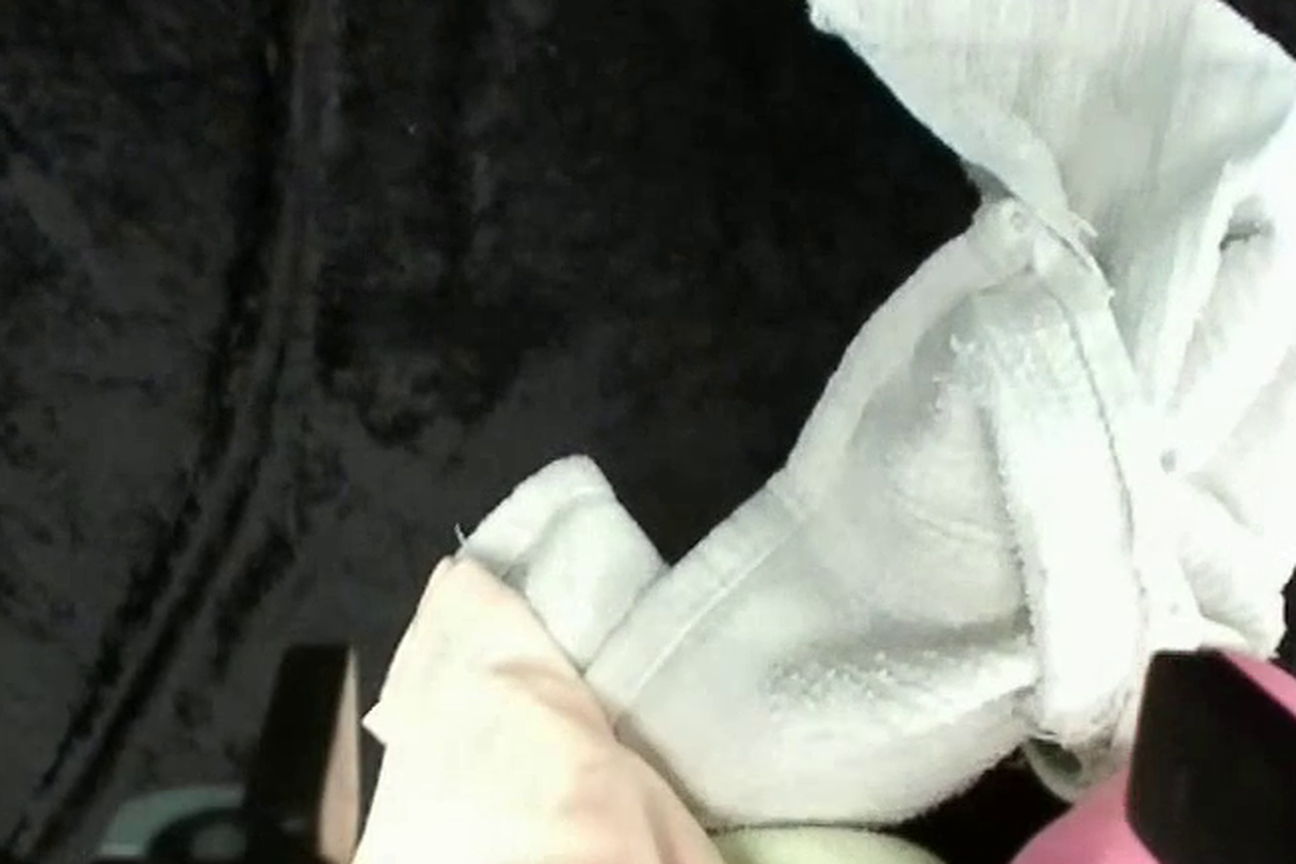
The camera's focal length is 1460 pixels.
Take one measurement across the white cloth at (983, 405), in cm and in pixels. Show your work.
Real size ≈ 23.9 cm
Edges: (736, 825), (1221, 4)
Size in the image = √((1221 - 736)² + (825 - 4)²) = 954 px
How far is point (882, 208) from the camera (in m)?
0.384
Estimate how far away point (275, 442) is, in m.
0.400
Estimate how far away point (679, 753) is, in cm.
36.1
